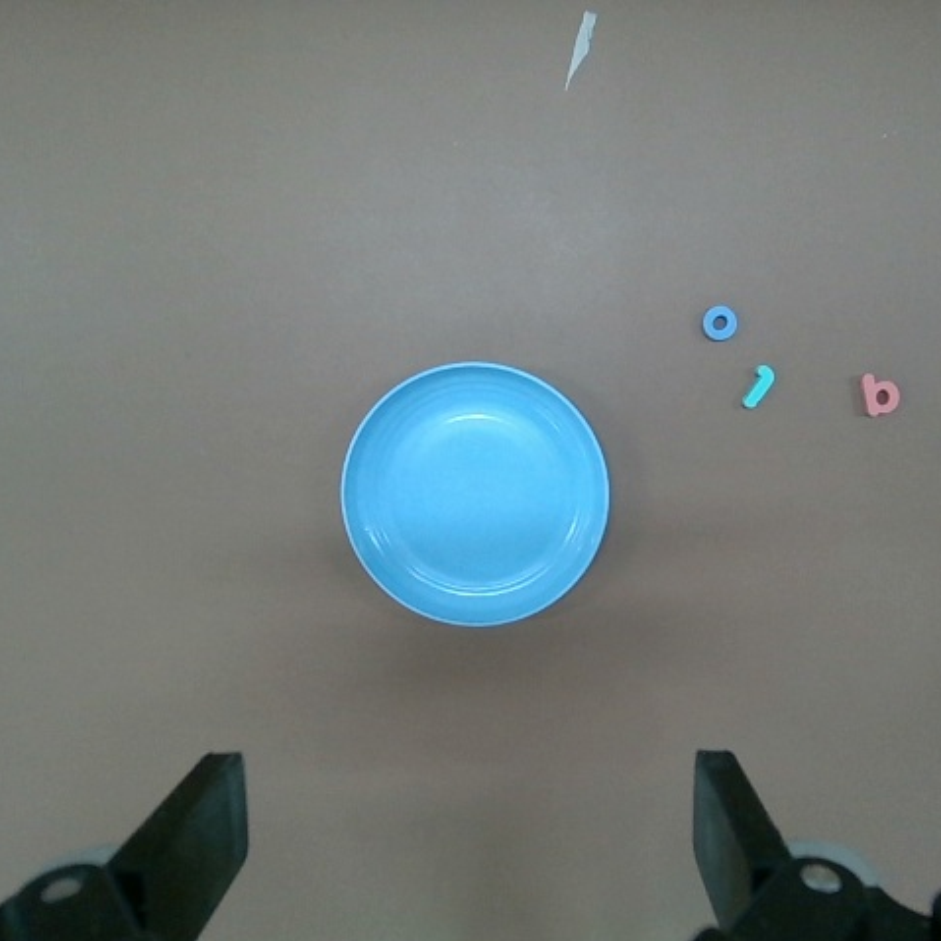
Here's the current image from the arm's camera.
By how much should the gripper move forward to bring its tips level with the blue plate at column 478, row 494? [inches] The blue plate at column 478, row 494: 16.6 inches.
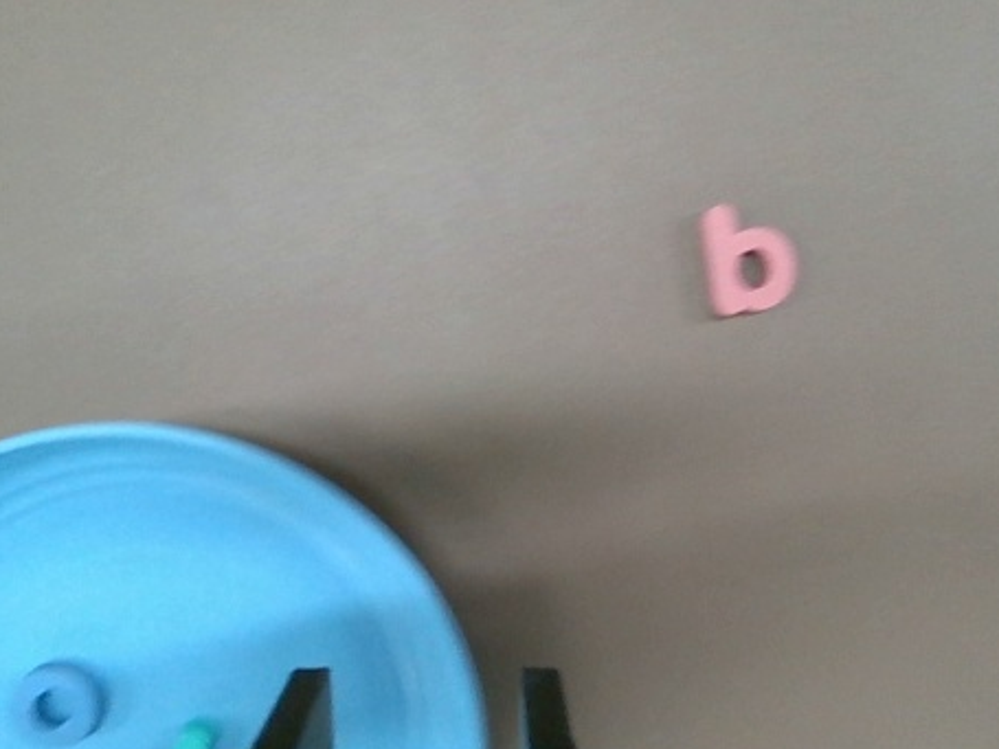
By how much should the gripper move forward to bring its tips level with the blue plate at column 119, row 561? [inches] The blue plate at column 119, row 561: 3.4 inches.
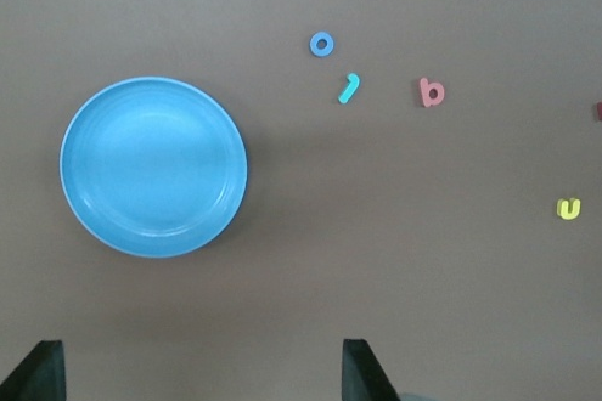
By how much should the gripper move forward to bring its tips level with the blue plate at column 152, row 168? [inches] The blue plate at column 152, row 168: 14.1 inches.
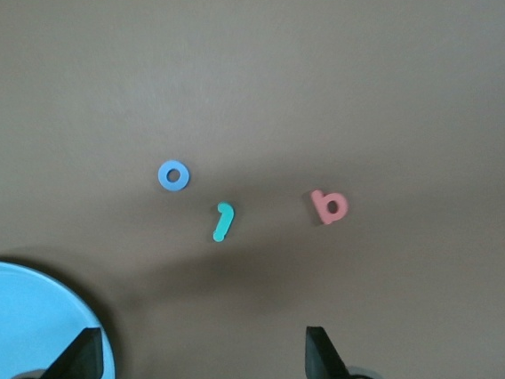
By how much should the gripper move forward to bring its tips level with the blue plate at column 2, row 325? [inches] The blue plate at column 2, row 325: 5.1 inches.
